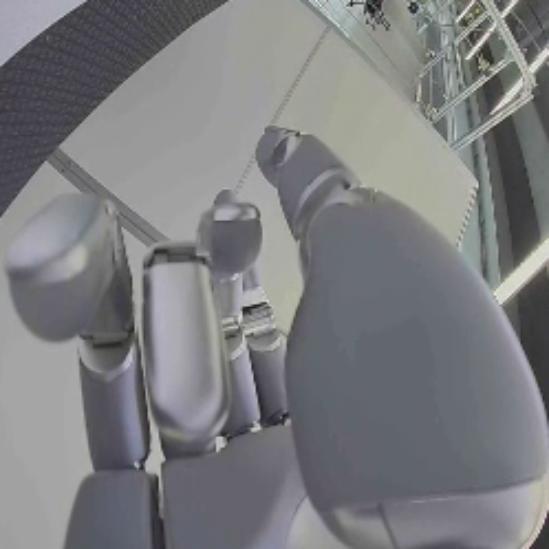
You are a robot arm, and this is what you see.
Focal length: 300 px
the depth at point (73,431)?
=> 779 millimetres
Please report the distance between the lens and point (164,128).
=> 924 millimetres
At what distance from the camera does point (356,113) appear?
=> 1031 millimetres
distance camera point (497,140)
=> 2369 millimetres
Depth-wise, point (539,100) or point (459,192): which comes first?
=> point (459,192)
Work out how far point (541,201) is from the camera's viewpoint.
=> 1785 millimetres
